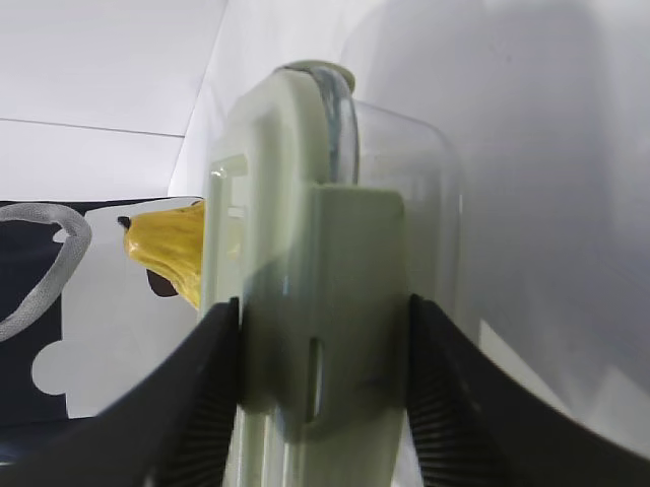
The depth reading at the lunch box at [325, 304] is 9.3 cm.
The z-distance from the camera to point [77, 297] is 39.2 cm.
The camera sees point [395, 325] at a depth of 10.1 cm.
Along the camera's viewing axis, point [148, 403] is 7.5 cm out.
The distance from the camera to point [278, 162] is 10.6 cm.
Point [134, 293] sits 40.6 cm from the camera.
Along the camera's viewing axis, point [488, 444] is 6.4 cm out.
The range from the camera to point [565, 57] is 11.5 cm.
